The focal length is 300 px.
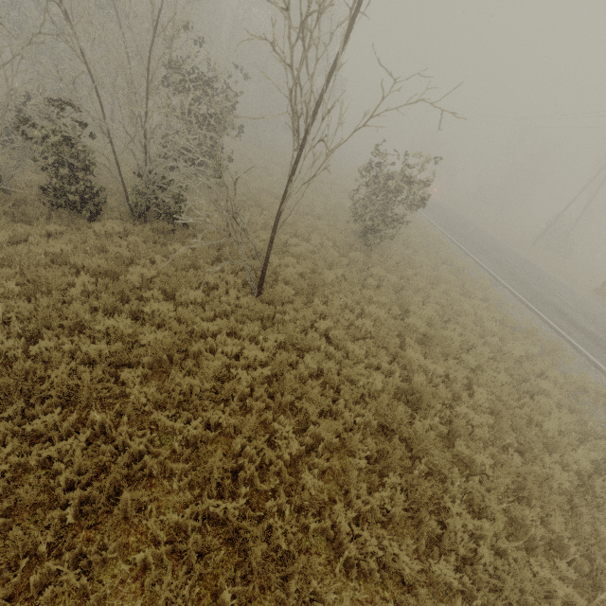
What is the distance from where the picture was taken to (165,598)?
354 cm

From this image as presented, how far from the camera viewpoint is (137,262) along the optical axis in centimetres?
883

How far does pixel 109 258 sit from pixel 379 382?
799 centimetres

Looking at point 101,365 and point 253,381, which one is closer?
point 101,365

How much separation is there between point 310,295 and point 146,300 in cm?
484

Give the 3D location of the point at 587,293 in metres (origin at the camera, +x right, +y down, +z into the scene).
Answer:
(19.66, -0.69, 20.94)

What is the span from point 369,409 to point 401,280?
7.46m

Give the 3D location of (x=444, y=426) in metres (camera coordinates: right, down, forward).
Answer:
(3.31, 2.89, 7.09)

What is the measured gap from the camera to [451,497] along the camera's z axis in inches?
230

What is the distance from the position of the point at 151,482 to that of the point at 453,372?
298 inches

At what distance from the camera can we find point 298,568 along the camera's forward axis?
3939 millimetres

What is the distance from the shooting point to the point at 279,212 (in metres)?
7.89

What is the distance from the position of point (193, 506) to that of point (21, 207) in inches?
423

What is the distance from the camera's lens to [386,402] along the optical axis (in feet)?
23.8

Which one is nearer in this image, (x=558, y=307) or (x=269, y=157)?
(x=558, y=307)

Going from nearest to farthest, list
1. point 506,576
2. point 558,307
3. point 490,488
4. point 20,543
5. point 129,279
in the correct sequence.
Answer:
1. point 20,543
2. point 506,576
3. point 490,488
4. point 129,279
5. point 558,307

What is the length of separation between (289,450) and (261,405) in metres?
1.04

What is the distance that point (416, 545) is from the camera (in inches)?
196

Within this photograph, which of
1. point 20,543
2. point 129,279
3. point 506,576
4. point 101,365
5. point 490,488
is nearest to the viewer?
point 20,543

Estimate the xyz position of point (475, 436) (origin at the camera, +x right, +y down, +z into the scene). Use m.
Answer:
(4.16, 3.20, 7.29)

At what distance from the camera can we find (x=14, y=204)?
9.71 m

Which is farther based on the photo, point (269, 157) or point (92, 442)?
point (269, 157)
